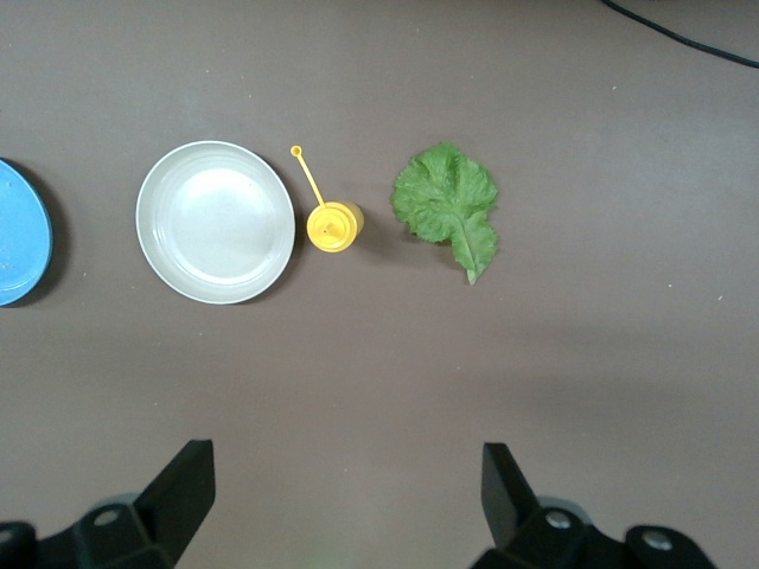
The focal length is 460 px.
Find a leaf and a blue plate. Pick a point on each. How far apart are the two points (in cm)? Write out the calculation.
Leaf: at (444, 196), depth: about 55.0 cm
Blue plate: at (25, 222), depth: about 57.7 cm
Gap in the image plane: about 52.8 cm
Depth gap = 57.7 - 55.0 = 2.7 cm
Distance = sqrt(gap in the image plane^2 + depth gap^2) = sqrt(52.8^2 + 2.7^2) = 52.9 cm
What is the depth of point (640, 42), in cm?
52.1
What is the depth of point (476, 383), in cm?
60.2
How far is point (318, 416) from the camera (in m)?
0.62
